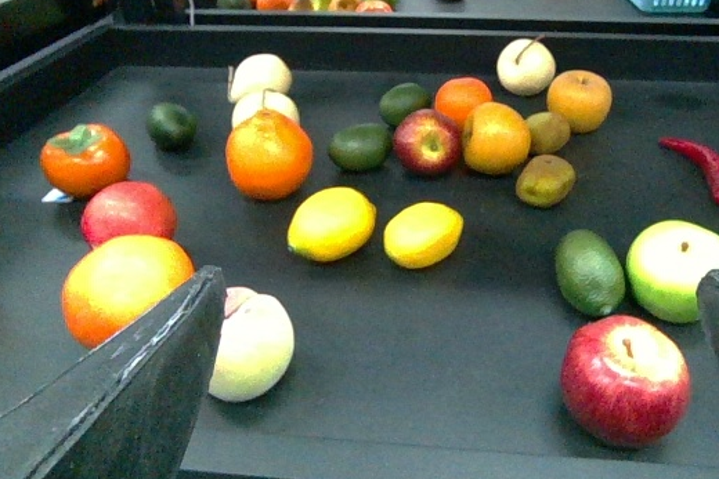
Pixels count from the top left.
If a wiper moved leftward across the whole photo, which would it pass later, the pale peach near (253, 344) or the red chili near (708, 171)?
Answer:
the pale peach
If this photo were printed across a two-page spread, which page would the red chili near (708, 171) be on, right or left?
Answer:
right
Counting pixel columns from the left edge, does the bright yellow oval lemon near (331, 222) sit in a higher-numbered column than the red apple near (625, 378)?
Answer:
no
Subtracting the camera distance of the persimmon near (86, 160) from that of the pale peach near (253, 344), is the result positive or negative?
Answer:
negative
For a person facing the camera, which one is on their left, the persimmon near (86, 160) or the pale peach near (253, 344)?
Answer:
the pale peach
Were this image turned on its side clockwise, would the persimmon near (86, 160) be shown below or above the red apple near (625, 378)?
Answer:
above
